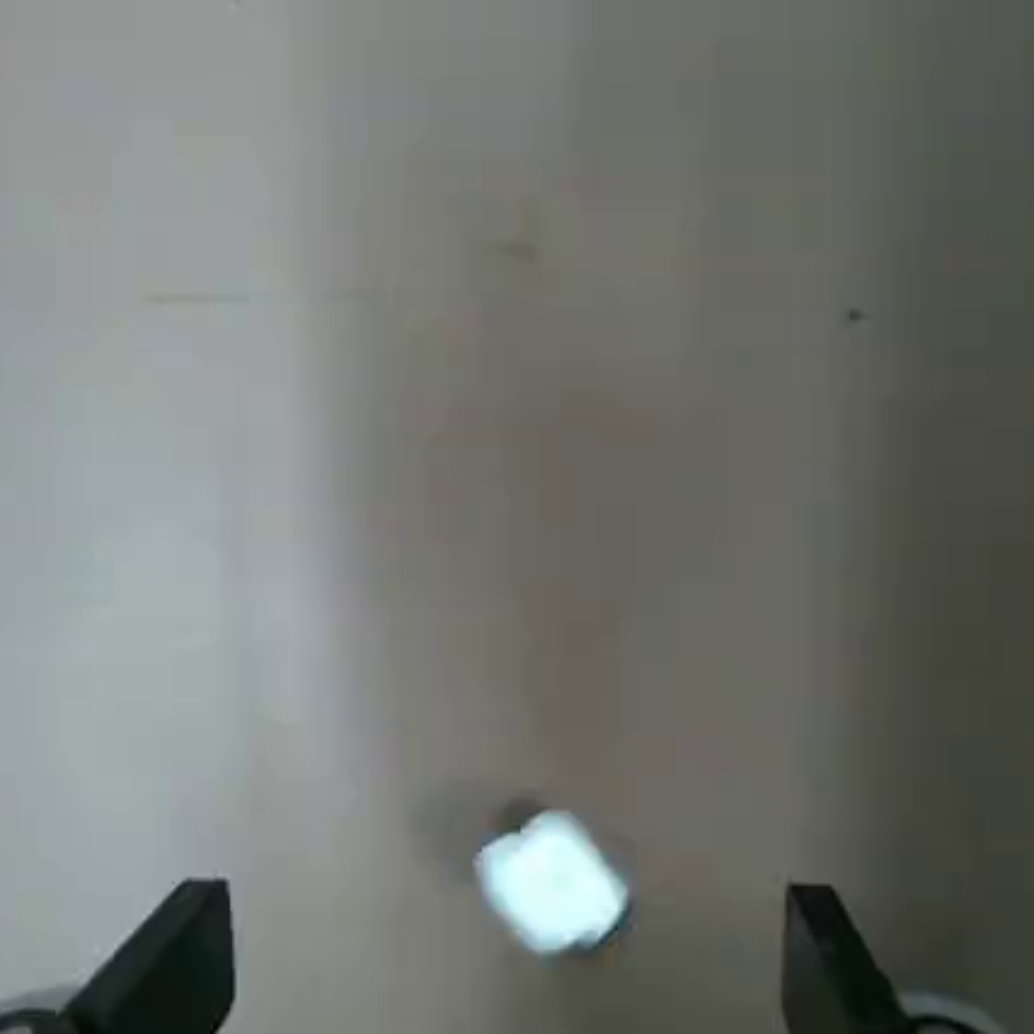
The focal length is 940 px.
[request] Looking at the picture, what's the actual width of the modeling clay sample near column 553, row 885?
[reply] 3.7 centimeters
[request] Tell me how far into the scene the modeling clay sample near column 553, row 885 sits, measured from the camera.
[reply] 29.6 centimeters
